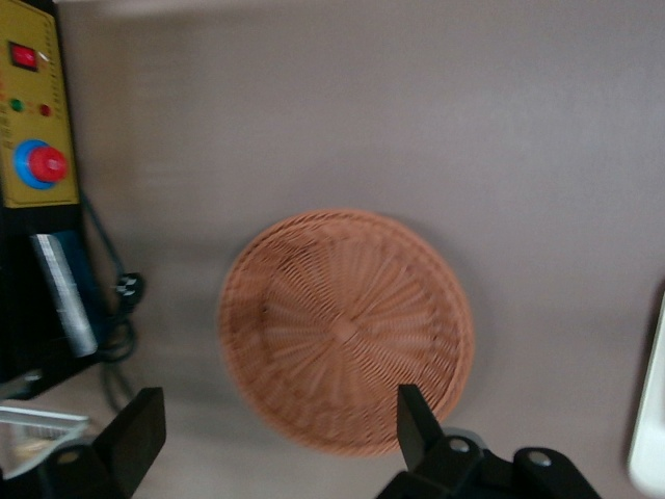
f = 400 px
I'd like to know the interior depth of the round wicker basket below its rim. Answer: 4.2 centimetres
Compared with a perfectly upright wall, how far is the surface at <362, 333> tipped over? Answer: 89 deg
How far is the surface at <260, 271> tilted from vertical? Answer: 38 deg
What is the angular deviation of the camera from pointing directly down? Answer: 16 deg
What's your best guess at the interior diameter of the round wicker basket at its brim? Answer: 27.3 centimetres
